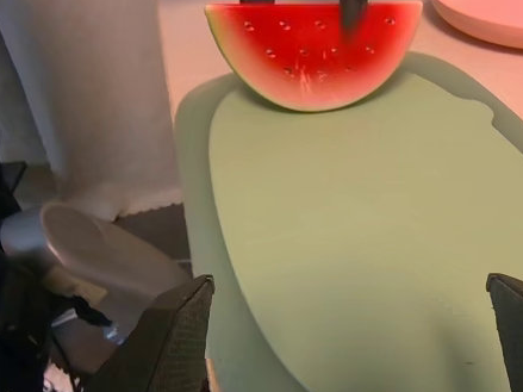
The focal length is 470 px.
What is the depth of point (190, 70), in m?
0.348
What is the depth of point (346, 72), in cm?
29.5
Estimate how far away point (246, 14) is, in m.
0.276
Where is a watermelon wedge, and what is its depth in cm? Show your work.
Location: (291, 51)
Endpoints: (225, 58), (402, 56)
Span in the image = sqrt((402 - 225)^2 + (58 - 56)^2) = 177 px
True span: about 11.1 cm
Depth = focal length * true span / span in the image = 470 * 11.1 / 177 = 29.5 cm
